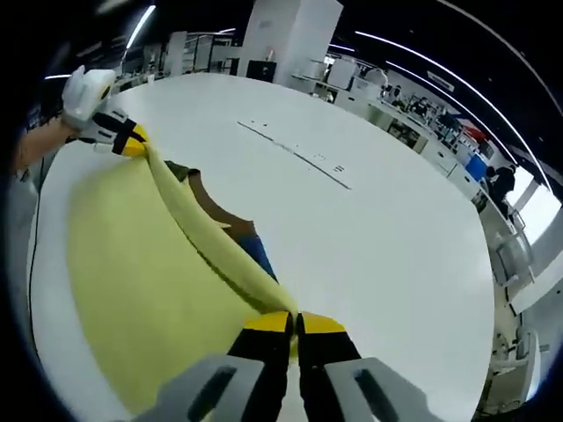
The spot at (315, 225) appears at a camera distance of 8.4 inches.
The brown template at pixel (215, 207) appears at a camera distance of 7.5 inches.
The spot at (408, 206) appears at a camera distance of 11.9 inches.
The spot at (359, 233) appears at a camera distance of 8.7 inches.
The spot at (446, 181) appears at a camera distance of 20.9 inches.
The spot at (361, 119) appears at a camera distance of 27.2 inches.
